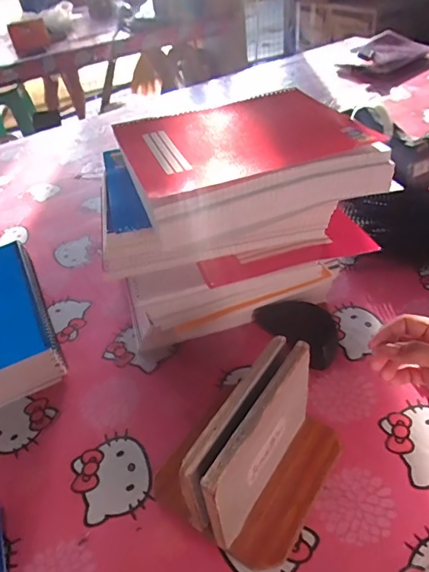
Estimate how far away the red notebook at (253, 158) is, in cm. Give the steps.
Edge pixels: (135, 186), (383, 135)
Physical span ≈ 28.4 cm
Apparent span = √((383 − 135)² + (186 − 135)²) = 253 px
Focal length ≈ 450 px
Depth = focal length × physical span / apparent span = 450 × 28.4 / 253 = 50.5 cm
